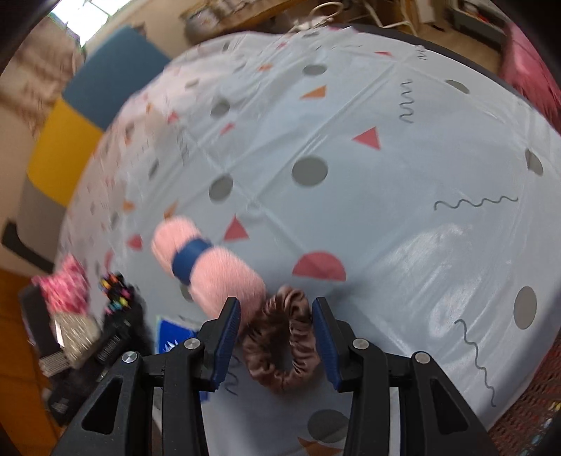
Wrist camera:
Between the brown scrunchie at column 281, row 347 and the point at column 251, row 255, what's closest to the camera?
the brown scrunchie at column 281, row 347
I want to know how far the point at column 242, row 69 is from the camera.
28 centimetres
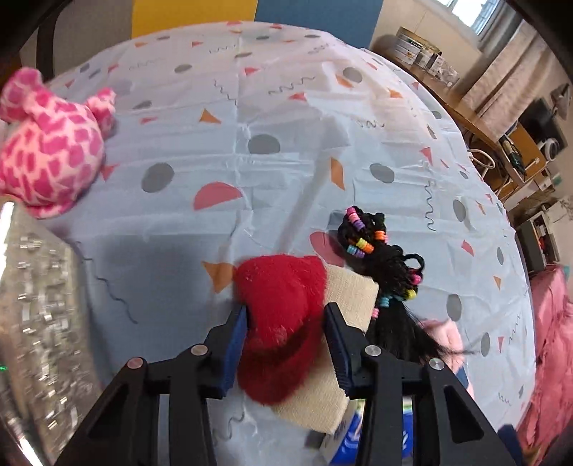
Between the point at column 130, row 223 and the point at column 320, row 132, what's closest to the camera?
the point at column 130, row 223
I want to know how far the table at column 251, row 118 is from the camera.
21 centimetres
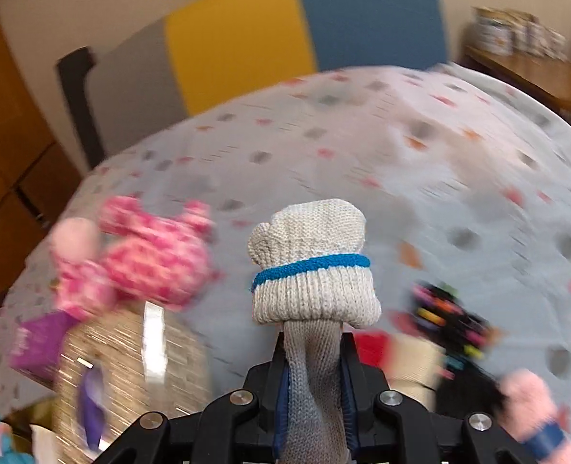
Between the point at column 359, row 403 and the point at column 297, row 338, what's closest to the camera?
the point at column 359, row 403
I want to know how far the point at column 385, row 338 is from the camera.
21 centimetres
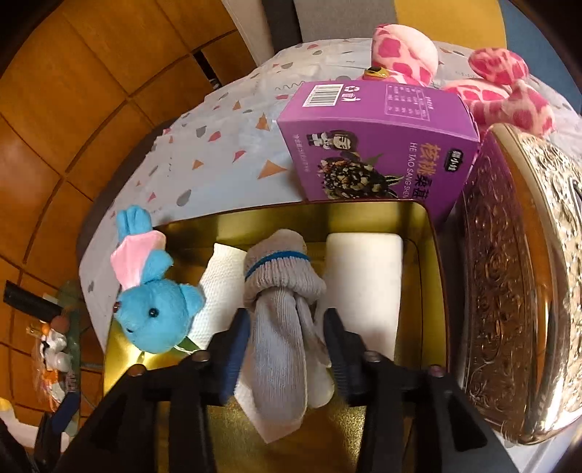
Between the white block at column 364, row 284 and the purple box at column 382, row 146, what's closest to the camera?
the purple box
I want to know how far the pink wing at column 137, row 257 is from the camera.
17 centimetres
